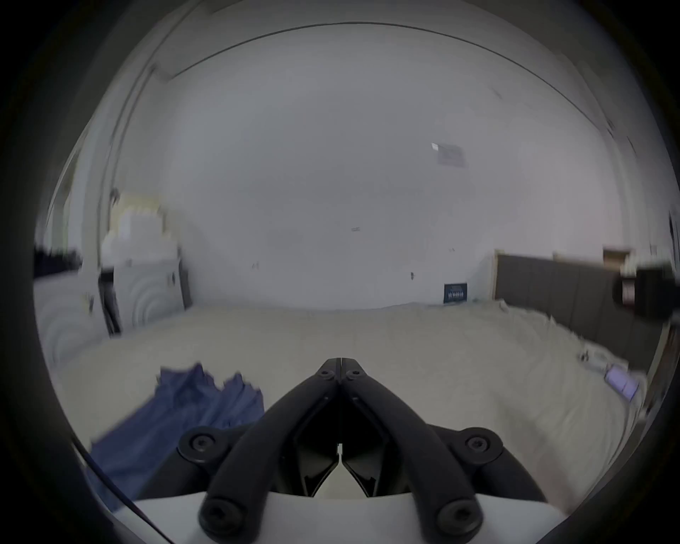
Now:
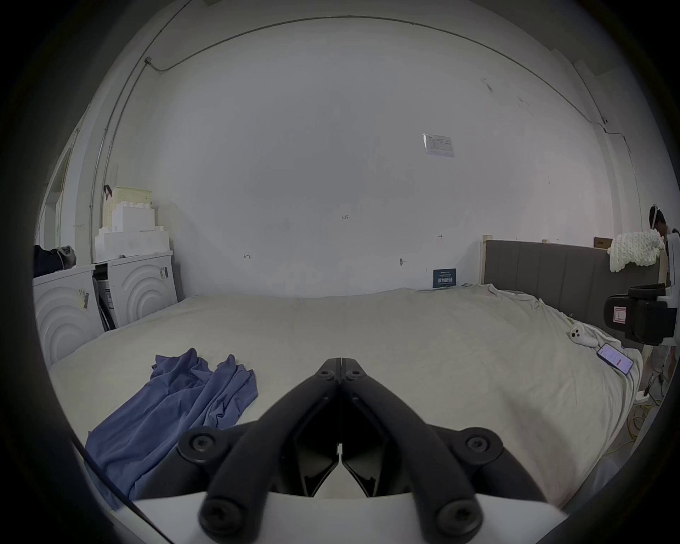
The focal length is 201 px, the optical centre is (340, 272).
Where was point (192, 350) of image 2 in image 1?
[198, 365]
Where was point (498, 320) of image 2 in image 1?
[508, 340]
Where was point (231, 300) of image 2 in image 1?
[237, 310]
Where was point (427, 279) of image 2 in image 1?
[438, 293]
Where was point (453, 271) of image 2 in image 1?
[464, 286]
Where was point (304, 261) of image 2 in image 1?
[313, 272]
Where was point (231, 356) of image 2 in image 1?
[238, 374]
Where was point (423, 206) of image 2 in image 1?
[434, 219]
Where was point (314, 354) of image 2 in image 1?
hidden
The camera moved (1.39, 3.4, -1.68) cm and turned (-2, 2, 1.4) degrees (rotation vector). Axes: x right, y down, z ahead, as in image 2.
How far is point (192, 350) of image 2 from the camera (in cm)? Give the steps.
Same point in image 1: (198, 365)
Lens distortion: too large to triangulate
Depth ≈ 45.0 cm
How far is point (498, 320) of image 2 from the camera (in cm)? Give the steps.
Same point in image 1: (508, 340)
Lens distortion: too large to triangulate
Depth ≈ 59.3 cm
